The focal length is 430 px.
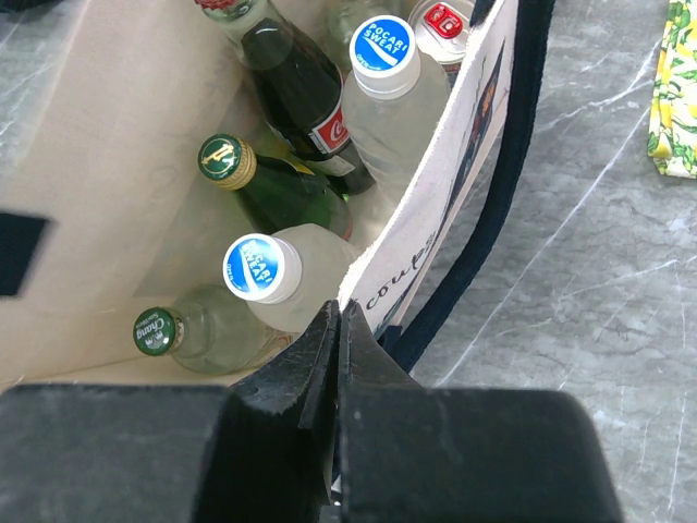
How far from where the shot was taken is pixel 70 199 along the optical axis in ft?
0.666

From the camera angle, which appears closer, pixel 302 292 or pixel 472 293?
pixel 302 292

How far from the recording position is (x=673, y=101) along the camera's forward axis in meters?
0.341

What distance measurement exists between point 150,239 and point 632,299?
1.178 ft

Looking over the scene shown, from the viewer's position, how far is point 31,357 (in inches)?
8.60

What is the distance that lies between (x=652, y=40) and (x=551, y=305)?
242mm

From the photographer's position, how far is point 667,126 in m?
0.334

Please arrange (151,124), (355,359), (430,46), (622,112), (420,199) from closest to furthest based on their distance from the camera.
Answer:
1. (355,359)
2. (420,199)
3. (151,124)
4. (430,46)
5. (622,112)

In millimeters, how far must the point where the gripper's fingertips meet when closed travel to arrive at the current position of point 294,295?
53

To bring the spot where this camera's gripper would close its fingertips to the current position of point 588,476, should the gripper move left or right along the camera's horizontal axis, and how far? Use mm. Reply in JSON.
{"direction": "right", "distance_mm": 22}

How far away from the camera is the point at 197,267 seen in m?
0.314

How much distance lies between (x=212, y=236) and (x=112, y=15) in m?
0.160

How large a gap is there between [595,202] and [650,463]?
0.682 ft

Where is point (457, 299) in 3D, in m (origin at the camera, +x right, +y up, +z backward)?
(0.087, -0.035, -0.369)

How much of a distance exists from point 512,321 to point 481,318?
0.025m

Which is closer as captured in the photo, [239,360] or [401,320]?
[239,360]

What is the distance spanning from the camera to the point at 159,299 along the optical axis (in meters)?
0.292

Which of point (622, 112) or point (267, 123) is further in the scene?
point (622, 112)

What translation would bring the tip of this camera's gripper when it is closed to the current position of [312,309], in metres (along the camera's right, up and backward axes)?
(-0.017, -0.007, -0.067)

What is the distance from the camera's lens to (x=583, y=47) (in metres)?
0.372

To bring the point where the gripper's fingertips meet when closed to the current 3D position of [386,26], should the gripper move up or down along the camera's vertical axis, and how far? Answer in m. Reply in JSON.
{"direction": "up", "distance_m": 0.121}

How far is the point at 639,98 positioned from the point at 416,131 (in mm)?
254

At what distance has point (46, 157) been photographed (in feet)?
0.607

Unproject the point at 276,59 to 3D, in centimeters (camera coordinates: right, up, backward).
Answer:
(-4.0, 9.9, -21.1)

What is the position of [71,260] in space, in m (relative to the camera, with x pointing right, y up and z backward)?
(-0.148, -0.001, -0.219)

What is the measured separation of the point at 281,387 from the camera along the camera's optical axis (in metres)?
0.077

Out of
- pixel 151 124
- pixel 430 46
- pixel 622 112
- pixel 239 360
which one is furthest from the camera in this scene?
pixel 622 112
